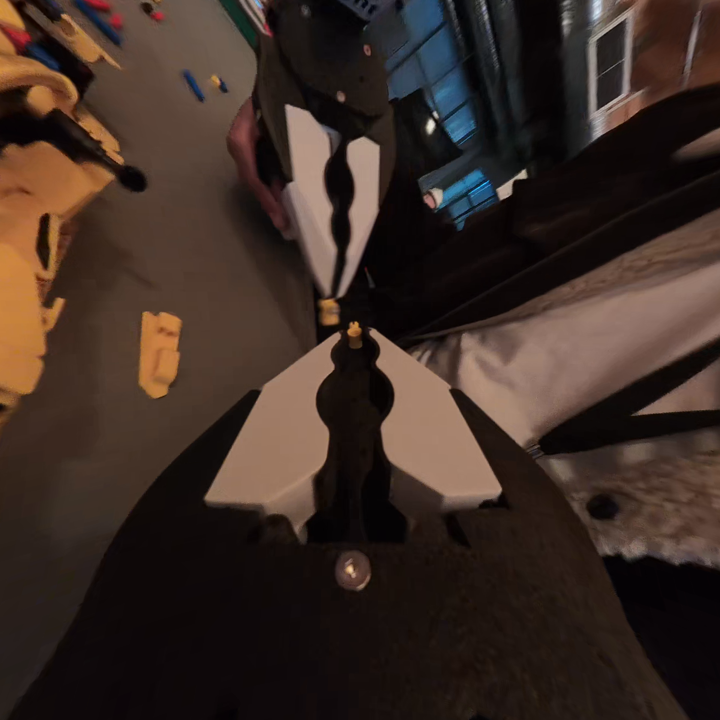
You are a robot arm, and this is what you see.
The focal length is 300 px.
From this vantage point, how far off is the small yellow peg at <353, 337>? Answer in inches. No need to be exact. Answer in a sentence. The small yellow peg at <353, 337> is at a depth of 5 in.
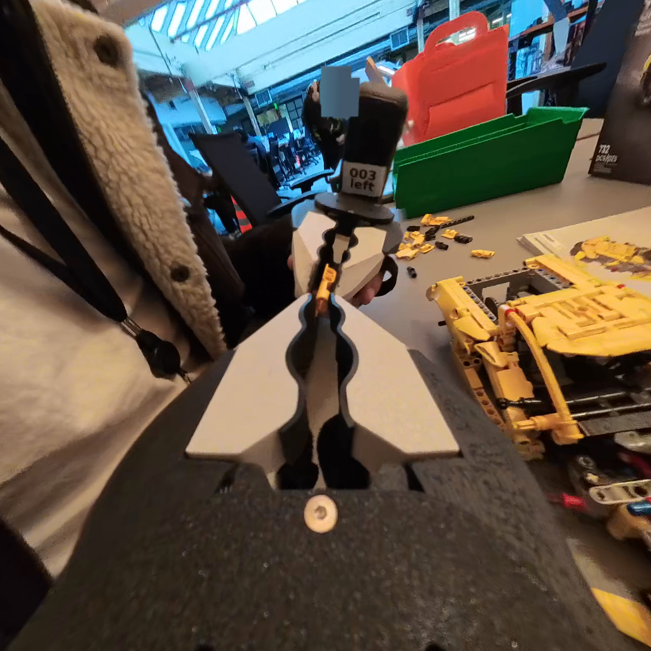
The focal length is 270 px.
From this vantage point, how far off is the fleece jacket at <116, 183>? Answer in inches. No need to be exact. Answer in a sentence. The fleece jacket at <116, 183> is at a depth of 8 in.
